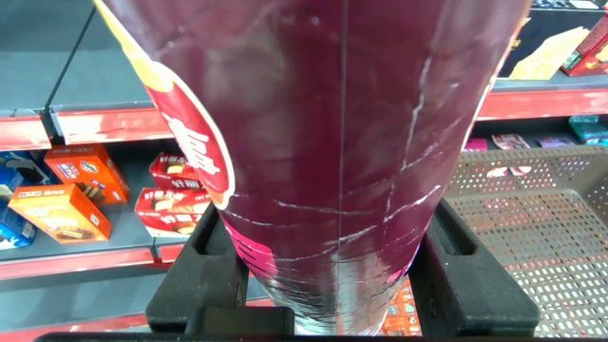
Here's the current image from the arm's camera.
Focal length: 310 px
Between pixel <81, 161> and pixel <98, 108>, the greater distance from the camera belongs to pixel <81, 161>.
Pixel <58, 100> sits 14.4in from the camera.
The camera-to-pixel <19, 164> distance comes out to 27.5in.
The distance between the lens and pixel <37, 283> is 36.8in.
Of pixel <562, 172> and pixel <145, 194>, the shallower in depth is pixel <562, 172>.
